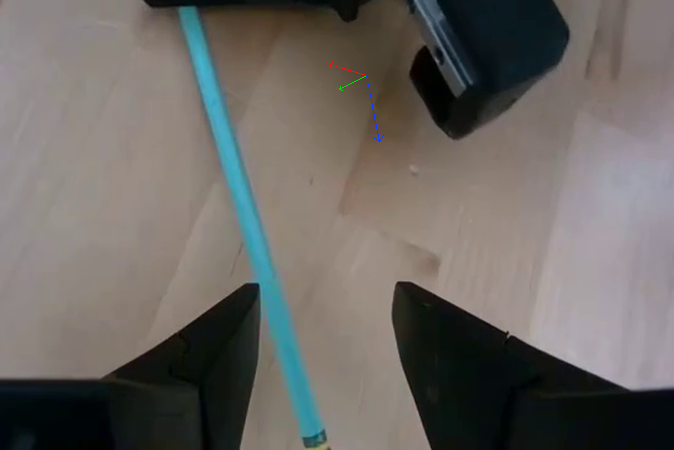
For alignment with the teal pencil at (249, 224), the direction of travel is left.
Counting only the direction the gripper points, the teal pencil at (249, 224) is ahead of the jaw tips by 4cm.
